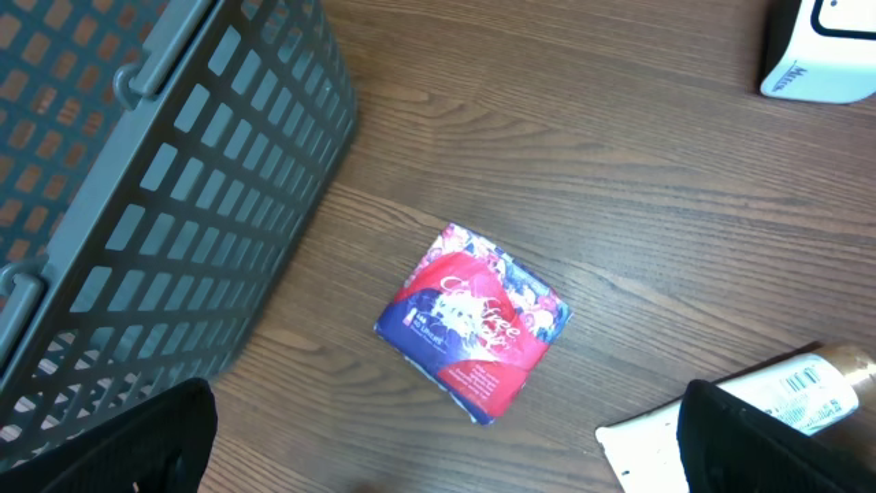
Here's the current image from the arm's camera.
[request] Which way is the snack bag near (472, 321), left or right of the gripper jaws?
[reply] right
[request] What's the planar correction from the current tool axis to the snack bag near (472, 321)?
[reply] right: 28mm, then down: 145mm
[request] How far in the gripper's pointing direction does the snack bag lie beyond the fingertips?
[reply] 234mm
